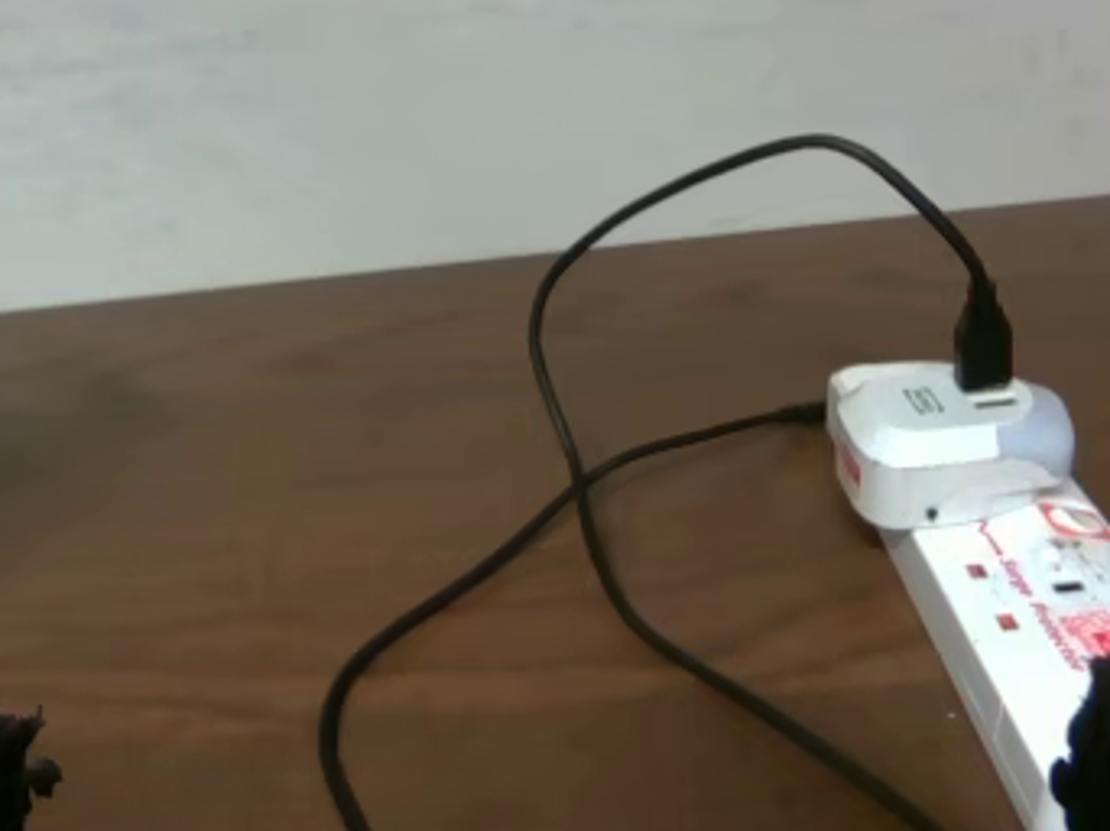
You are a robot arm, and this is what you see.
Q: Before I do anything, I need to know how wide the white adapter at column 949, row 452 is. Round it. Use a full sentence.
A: For the white adapter at column 949, row 452, the width is 7 cm.
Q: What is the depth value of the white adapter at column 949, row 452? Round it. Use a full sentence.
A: The depth of the white adapter at column 949, row 452 is 32 cm.
